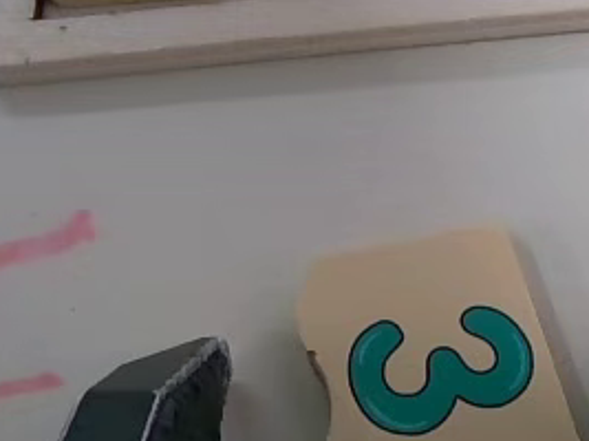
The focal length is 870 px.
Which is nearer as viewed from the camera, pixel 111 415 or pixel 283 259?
pixel 111 415

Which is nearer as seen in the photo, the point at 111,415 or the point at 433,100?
the point at 111,415

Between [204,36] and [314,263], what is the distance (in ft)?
0.14

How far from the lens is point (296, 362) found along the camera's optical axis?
108 mm

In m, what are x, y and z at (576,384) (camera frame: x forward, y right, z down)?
(0.103, 0.035, 0.020)

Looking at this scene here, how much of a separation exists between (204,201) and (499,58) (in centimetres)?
4.9

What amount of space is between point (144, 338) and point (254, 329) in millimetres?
14

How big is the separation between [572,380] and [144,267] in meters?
0.06

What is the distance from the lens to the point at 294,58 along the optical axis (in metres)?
0.13

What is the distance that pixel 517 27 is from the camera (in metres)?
0.13

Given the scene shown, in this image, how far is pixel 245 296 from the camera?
11.4cm

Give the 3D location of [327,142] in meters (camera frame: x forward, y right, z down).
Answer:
(0.126, 0.005, -0.011)

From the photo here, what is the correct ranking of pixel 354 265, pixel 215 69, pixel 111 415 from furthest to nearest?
pixel 215 69 > pixel 354 265 > pixel 111 415

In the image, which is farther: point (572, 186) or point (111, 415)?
point (572, 186)

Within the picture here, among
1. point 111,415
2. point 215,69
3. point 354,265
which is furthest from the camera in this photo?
point 215,69

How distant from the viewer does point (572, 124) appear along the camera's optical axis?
0.12 meters

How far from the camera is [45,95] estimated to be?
134 mm

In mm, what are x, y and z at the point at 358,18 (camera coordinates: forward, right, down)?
(132, 10, -30)

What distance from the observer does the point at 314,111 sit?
129 mm

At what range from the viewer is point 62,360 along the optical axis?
11.1 cm

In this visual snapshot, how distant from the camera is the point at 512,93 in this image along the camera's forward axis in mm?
128

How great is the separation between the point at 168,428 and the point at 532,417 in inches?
1.62

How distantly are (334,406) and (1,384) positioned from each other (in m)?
0.04
